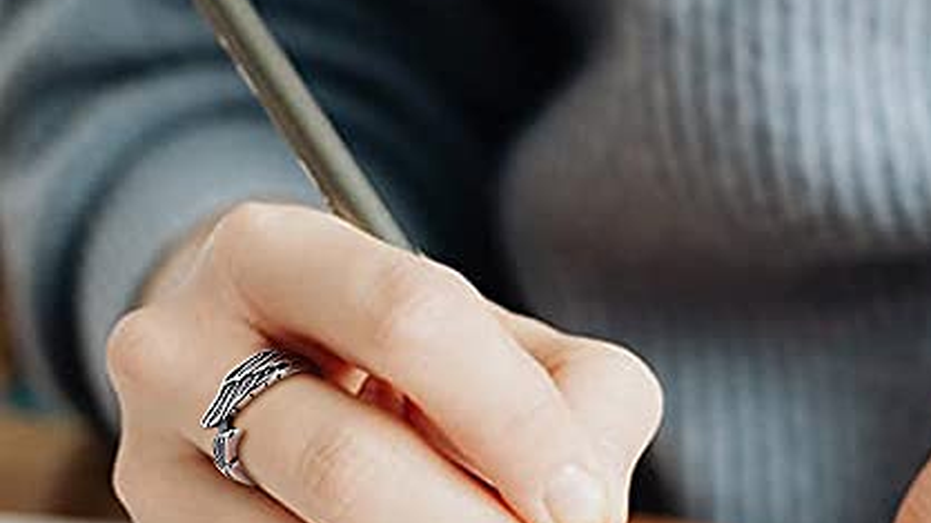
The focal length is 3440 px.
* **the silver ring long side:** 20 mm
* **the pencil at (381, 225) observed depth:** 547 mm
